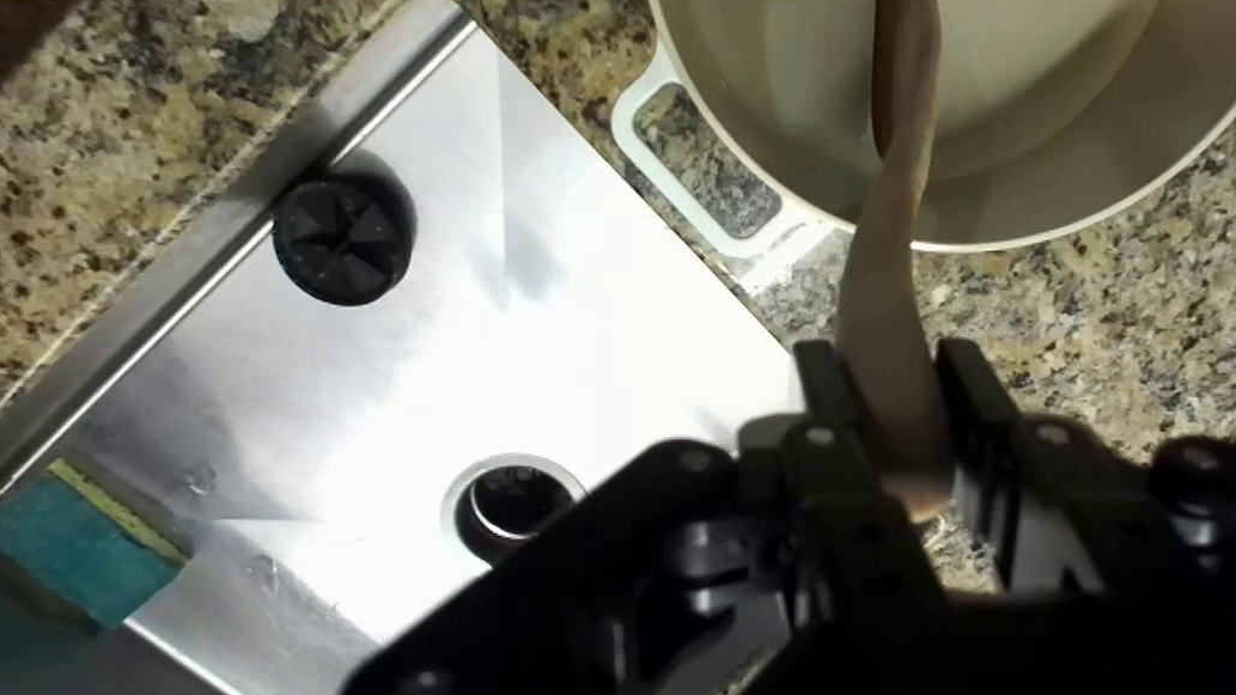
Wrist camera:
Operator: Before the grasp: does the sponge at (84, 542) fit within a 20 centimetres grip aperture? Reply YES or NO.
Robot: YES
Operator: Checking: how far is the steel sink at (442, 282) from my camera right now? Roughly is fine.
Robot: 60 centimetres
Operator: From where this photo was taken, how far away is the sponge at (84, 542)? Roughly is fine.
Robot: 61 centimetres
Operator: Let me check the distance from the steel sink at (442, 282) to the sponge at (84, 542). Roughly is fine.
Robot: 31 centimetres
